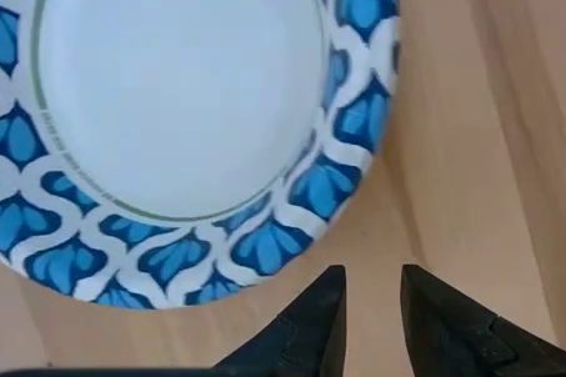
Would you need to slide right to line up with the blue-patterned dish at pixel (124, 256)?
no

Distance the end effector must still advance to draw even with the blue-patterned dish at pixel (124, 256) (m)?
0.04

